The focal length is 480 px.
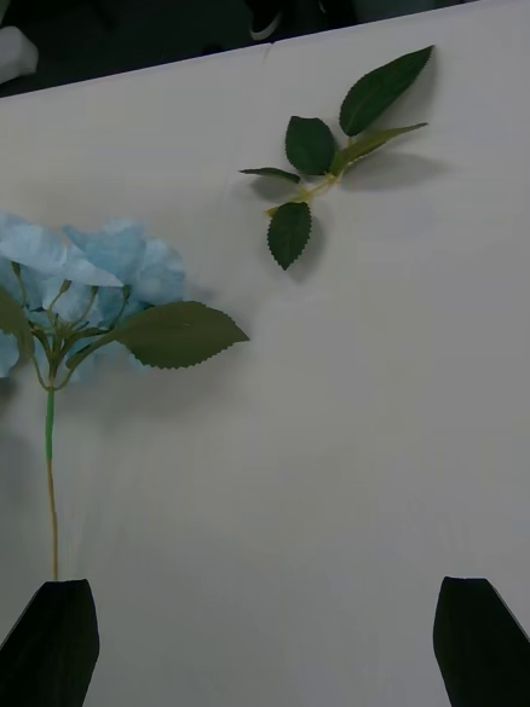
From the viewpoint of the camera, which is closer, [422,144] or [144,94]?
[422,144]

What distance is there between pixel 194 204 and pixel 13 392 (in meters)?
0.216

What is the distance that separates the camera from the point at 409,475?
238mm

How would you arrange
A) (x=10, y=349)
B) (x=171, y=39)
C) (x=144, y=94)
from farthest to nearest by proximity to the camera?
(x=171, y=39)
(x=144, y=94)
(x=10, y=349)

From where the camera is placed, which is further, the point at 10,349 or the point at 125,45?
the point at 125,45

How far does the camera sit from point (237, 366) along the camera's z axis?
30.0cm

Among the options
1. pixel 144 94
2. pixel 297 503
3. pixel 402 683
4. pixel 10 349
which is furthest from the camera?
pixel 144 94

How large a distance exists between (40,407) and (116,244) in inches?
7.21

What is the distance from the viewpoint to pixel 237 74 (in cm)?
37.0

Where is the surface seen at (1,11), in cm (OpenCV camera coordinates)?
(-122.1, -159.1, 217.8)

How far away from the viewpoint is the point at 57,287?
0.255 meters

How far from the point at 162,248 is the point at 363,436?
161 millimetres

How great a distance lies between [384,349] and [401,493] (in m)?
0.076

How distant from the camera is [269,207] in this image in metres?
0.322

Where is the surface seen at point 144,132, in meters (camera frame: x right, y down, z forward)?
(-0.103, -0.189, 0.403)

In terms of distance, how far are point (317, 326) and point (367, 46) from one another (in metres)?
0.198

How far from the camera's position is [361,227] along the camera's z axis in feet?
0.943

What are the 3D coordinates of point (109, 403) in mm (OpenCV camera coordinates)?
(-112, 36, 340)

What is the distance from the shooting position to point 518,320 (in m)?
0.235

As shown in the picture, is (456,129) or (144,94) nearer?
(456,129)

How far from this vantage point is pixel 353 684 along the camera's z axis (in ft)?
0.737

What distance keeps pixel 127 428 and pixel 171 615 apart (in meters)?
0.122

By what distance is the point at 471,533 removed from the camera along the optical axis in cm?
22.0
